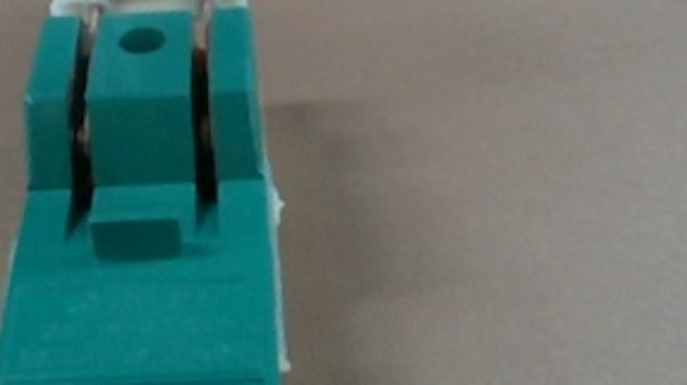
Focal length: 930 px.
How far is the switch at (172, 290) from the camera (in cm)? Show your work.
Physical size ≈ 4.3 cm
Endpoints: (3, 298), (280, 285)
Size in pixels = √((280 - 3)² + (298 - 285)²) = 277 px
Depth = focal length · physical size / size in pixels = 930 · 4.3 / 277 = 14.4 cm
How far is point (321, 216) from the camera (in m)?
0.200
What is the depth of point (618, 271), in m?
0.184
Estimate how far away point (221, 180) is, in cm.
16.1
